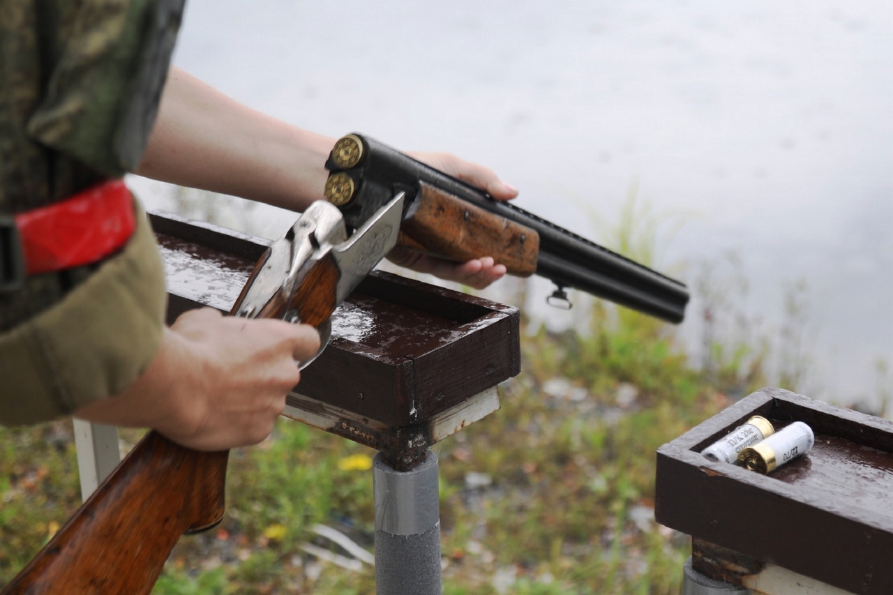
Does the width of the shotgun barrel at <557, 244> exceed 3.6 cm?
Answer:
yes
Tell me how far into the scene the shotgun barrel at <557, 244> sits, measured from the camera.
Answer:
174 cm
